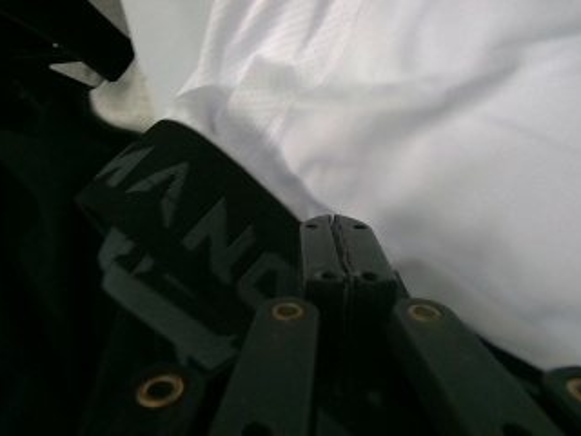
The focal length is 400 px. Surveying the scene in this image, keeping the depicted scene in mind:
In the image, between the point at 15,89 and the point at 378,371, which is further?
the point at 15,89

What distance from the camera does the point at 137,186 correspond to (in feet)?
0.531

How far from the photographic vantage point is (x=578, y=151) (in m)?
0.095

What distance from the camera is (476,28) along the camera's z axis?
0.367 feet

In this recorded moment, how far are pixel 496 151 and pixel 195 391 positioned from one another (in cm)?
9.4

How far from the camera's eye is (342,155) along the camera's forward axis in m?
0.131

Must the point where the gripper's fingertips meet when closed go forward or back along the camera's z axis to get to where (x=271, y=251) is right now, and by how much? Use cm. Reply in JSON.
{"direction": "forward", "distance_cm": 2.4}

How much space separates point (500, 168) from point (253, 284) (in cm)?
8.1

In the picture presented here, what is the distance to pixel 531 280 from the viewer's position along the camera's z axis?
9.6 cm

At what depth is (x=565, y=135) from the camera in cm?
9.7

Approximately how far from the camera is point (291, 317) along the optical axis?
0.071m

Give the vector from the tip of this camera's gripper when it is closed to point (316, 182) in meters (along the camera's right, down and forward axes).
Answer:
(-0.001, -0.020, 0.017)

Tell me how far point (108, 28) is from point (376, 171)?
17.98 inches

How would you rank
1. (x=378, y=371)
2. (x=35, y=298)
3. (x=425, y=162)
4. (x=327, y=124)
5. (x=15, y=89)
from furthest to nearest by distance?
(x=15, y=89)
(x=35, y=298)
(x=327, y=124)
(x=425, y=162)
(x=378, y=371)

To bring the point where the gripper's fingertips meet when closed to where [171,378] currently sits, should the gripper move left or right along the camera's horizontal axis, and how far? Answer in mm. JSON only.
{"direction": "left", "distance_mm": 27}

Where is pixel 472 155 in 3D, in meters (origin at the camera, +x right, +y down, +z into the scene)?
(0.050, -0.017, 0.108)

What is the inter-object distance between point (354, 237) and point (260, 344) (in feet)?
0.141

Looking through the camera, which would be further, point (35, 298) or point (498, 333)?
point (35, 298)

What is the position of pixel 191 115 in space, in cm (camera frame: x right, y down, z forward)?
(-4.3, -4.5, 17.2)

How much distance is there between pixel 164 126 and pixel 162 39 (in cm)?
5.8

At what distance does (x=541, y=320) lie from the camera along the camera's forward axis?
0.094 m

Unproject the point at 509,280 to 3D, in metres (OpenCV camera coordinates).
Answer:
(0.055, 0.016, 0.099)

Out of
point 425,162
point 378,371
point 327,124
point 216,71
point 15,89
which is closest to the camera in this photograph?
point 378,371

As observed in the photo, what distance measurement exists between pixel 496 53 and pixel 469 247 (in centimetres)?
5.4

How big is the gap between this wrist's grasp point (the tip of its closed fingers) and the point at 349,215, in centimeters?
1.5

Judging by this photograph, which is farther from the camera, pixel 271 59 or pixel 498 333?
pixel 271 59

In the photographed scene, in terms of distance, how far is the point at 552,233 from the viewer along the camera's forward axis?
95 mm
